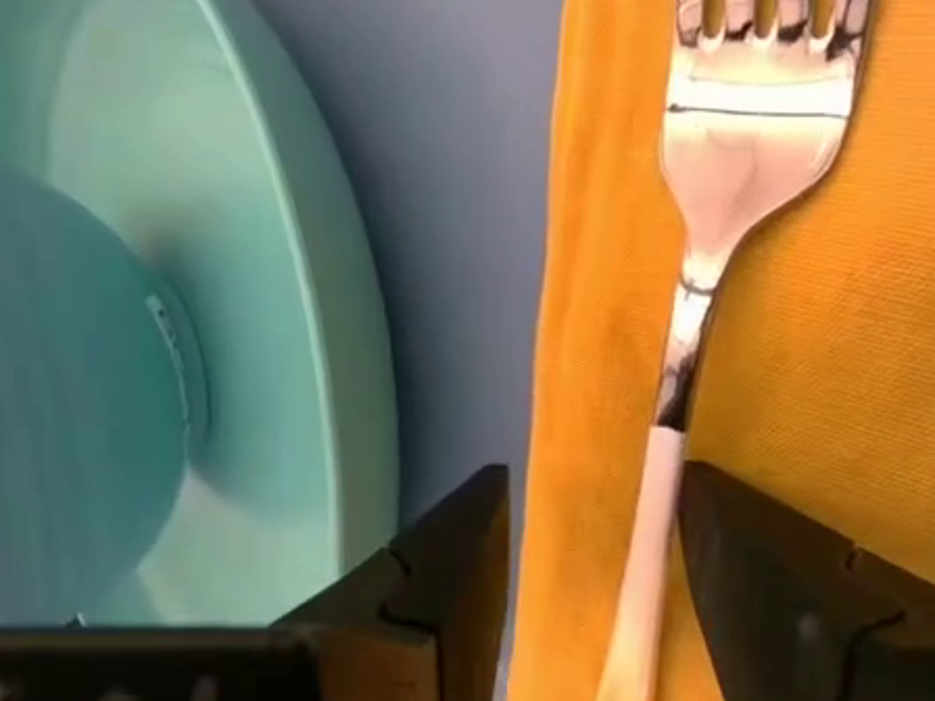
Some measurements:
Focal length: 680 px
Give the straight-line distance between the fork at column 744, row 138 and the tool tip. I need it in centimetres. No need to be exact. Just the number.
6
